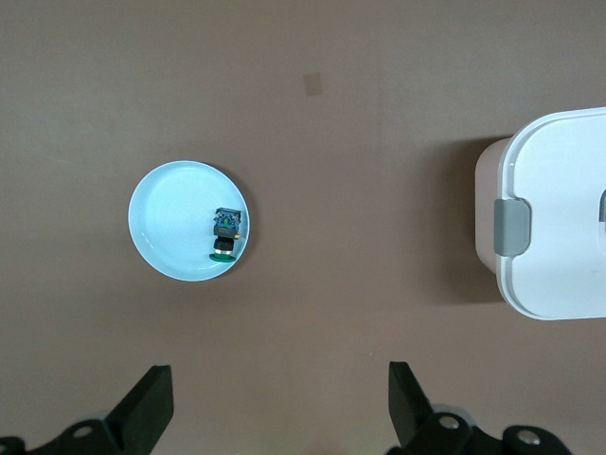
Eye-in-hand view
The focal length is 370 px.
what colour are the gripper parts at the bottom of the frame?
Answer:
Black
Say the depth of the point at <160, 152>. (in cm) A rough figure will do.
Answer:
55cm
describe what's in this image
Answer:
A small figurine lies on a light blue plate on a brownish surface, with a white-lidded container at the right and two black gripper parts at the bottom.
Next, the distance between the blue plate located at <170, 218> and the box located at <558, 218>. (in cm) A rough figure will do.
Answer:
52cm
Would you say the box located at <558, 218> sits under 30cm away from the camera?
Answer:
No
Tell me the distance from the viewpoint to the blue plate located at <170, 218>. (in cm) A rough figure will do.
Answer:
57cm
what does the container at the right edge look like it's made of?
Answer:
Plastic
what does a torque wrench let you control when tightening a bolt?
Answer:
The tightening torque applied
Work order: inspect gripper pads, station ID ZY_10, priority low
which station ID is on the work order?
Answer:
The station ID is ZY_10.
